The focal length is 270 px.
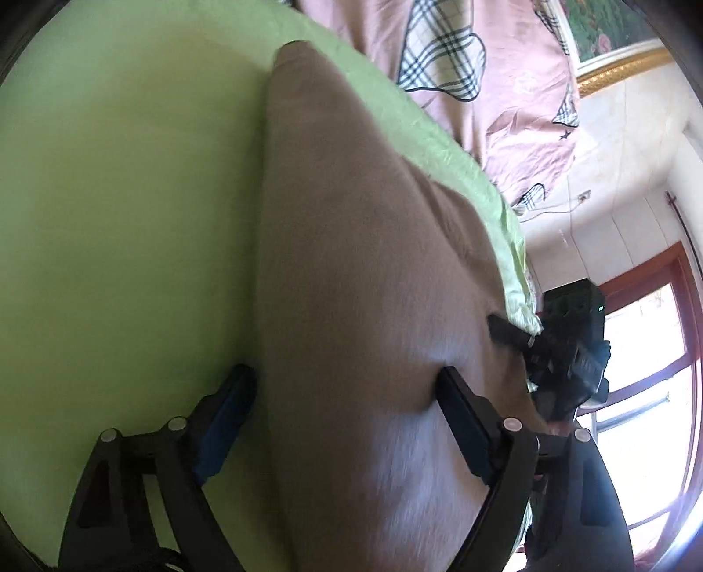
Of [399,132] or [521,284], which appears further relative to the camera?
[521,284]

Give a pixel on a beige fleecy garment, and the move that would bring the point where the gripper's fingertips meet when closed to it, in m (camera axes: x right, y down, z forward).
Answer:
(360, 273), offset (0.005, -0.042, -0.039)

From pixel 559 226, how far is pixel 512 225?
110.7cm

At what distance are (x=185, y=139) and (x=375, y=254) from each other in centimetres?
10.9

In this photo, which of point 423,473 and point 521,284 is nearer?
point 423,473

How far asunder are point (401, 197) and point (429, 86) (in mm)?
339

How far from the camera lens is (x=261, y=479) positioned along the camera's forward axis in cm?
8.8

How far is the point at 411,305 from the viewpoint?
9.9 centimetres

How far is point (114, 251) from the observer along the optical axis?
0.071 metres

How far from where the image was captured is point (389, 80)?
0.879ft

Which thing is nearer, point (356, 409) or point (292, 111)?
point (356, 409)

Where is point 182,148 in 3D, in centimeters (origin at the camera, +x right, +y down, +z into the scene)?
(-7.9, -7.1, 9.9)

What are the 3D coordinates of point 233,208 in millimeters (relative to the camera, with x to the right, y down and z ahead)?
(-53, -42, 116)

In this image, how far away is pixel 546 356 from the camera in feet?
0.516

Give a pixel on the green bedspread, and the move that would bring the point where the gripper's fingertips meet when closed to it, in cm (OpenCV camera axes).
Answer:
(123, 211), offset (-8.6, -6.8, -5.5)

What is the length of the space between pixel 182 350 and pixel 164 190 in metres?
0.067

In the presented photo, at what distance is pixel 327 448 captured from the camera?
77 mm

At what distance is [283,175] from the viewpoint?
103 mm

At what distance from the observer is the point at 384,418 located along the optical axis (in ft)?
0.269
